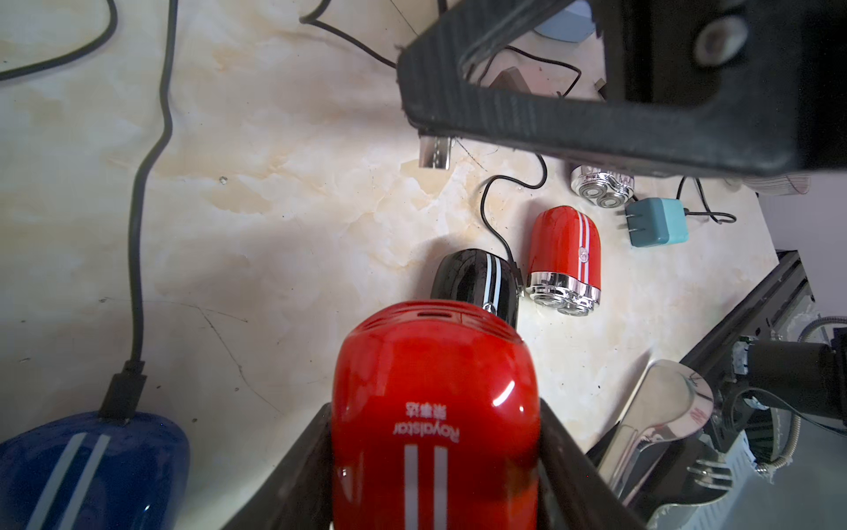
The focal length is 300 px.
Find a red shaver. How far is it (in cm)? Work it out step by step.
Location: (563, 282)
Endpoints: (561, 312), (570, 207)
Span in the image = √((570 − 561)² + (312 − 207)²) = 105 px
Physical span ≈ 7.1 cm
Distance = focal length × physical span / span in the image = 300 × 7.1 / 105 = 20.3 cm
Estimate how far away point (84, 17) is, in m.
0.134
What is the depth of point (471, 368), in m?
0.069
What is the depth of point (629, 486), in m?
0.210
